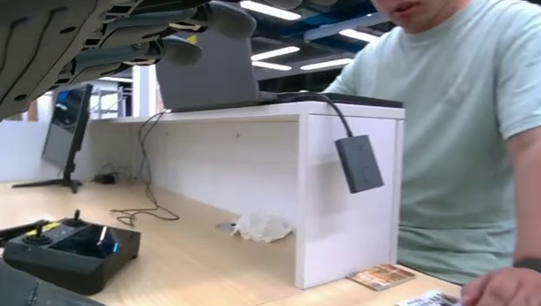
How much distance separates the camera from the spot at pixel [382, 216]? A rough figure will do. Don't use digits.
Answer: sixty-one centimetres
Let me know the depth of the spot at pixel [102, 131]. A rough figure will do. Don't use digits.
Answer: one hundred fifty-five centimetres
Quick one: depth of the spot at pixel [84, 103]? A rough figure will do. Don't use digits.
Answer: one hundred nineteen centimetres
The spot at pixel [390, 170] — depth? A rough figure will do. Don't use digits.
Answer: sixty-one centimetres
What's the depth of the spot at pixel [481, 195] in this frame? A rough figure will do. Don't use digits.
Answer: seventy-five centimetres
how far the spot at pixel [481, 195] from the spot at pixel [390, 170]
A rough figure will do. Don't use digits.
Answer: twenty-six centimetres
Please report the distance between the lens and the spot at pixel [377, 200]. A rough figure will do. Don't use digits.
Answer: sixty centimetres
